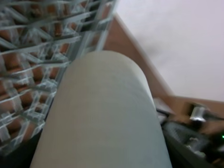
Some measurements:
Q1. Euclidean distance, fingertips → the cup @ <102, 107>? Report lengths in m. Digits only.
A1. 0.031

